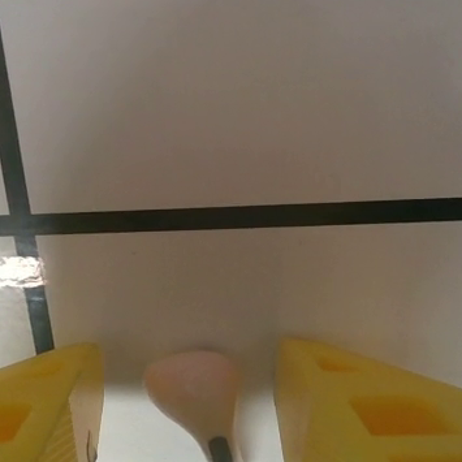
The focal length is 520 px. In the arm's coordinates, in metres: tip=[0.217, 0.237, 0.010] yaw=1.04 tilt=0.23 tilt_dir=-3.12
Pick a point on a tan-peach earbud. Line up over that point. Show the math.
Tan-peach earbud: pixel (197, 388)
Spot straight below the gripper: (188, 368)
Gap right in the image: about 0.002 m
Gap up in the image: about -0.003 m
Image right, in the arm's axes = (cos(yaw), sin(yaw)) = (cos(1.04), sin(1.04)) = (0.506, 0.862)
Image up, in the arm's axes = (-sin(yaw), cos(yaw)) = (-0.862, 0.506)
Move = gap right * image right + gap up * image up = 0.002 * (0.506, 0.862) + (-0.003) * (-0.862, 0.506) = (0.004, 0.000) m
Target = tip + move = (0.217, 0.237) + (0.004, 0.000) = (0.221, 0.237) m
Length of the move = sqrt(0.004^2 + 0.000^2) = 0.004 m
Lined up before moving (within 0.02 m)? 0.004 < 0.02, so yes
